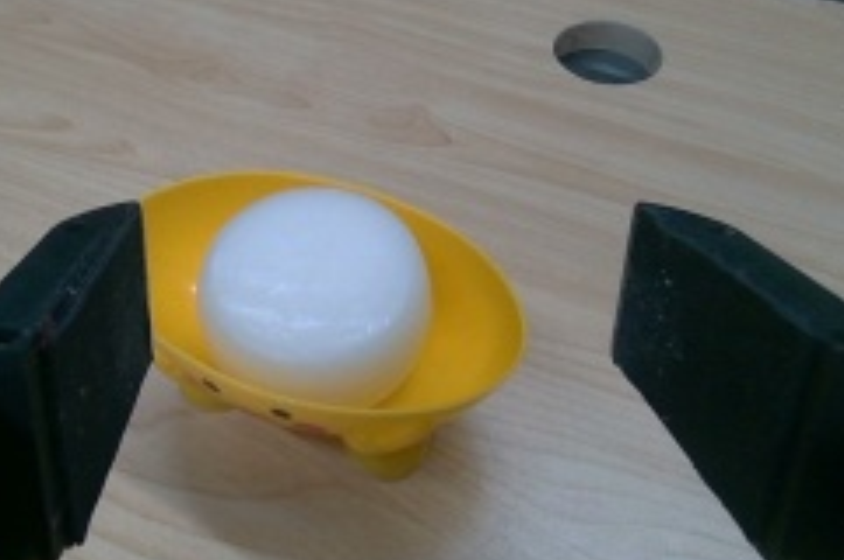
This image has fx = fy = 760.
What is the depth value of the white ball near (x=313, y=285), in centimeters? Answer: approx. 20.4 centimeters
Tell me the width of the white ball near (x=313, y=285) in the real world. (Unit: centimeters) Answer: approx. 6.2 centimeters
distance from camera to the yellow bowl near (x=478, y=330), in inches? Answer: approx. 8.6 inches
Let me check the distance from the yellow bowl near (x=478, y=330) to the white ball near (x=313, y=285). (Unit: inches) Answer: approx. 2.0 inches
